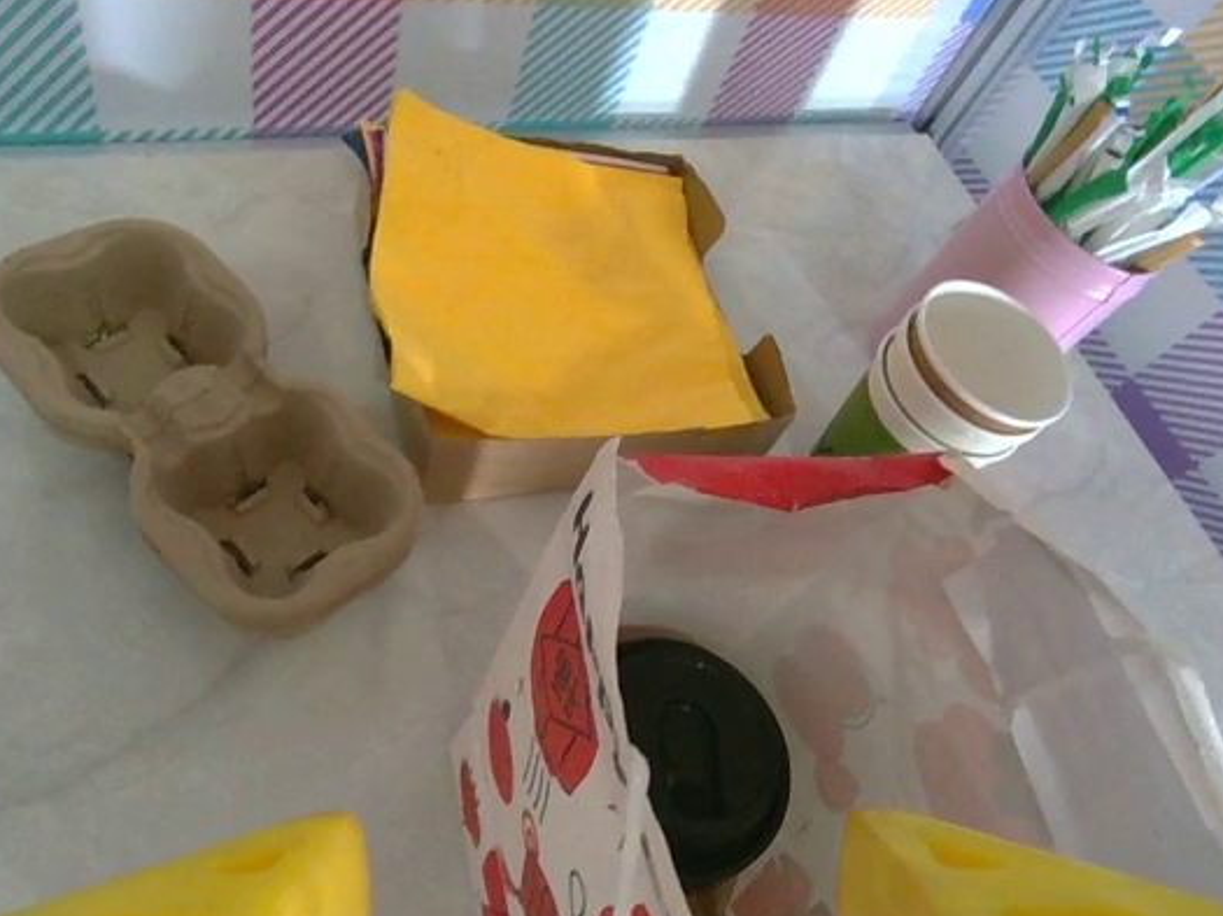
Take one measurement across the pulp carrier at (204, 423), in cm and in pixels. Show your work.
True size ≈ 21.5 cm
Edges: (38, 242), (360, 592)
Size in pixels = √((360 − 38)² + (592 − 242)²) = 476 px
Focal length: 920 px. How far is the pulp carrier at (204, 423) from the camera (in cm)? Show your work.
Distance from the camera = focal length × true size / size in pixels = 920 × 21.5 / 476 = 41.6 cm
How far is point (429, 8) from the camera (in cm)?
55.4
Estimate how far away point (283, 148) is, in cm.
57.0
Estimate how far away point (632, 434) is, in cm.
47.1
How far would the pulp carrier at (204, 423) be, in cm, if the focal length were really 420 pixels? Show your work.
Distance from the camera = focal length × true size / size in pixels = 420 × 21.5 / 476 = 19.0 cm
